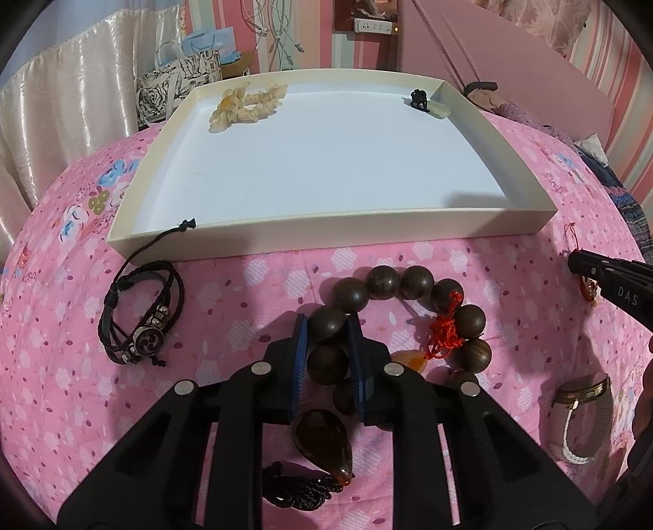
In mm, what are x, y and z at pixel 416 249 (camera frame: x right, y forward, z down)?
(57, 153, -7)

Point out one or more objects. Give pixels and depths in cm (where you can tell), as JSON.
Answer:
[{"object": "cream shell bracelet", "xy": [245, 103]}, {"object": "black braided leather bracelet", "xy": [138, 318]}, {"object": "white tray", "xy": [327, 235], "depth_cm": 13.8}, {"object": "wristwatch", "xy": [580, 412]}]

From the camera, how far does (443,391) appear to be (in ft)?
0.22

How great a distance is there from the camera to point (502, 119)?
0.885 feet

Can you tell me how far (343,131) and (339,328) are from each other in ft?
0.61

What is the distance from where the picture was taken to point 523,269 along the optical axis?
0.482ft

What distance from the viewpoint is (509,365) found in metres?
0.11

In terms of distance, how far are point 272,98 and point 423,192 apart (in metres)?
0.18

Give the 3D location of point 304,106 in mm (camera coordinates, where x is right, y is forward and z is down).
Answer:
(-24, 245, -172)

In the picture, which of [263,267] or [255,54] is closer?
[263,267]

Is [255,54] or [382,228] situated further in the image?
[255,54]

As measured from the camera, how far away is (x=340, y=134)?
0.21 m

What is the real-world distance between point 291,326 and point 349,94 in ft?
0.93

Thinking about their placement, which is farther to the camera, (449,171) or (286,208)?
(449,171)

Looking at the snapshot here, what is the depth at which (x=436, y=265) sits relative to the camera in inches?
5.81

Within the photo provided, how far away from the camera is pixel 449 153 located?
0.688ft

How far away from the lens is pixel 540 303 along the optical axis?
132 mm

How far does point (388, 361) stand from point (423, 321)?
5.7 centimetres
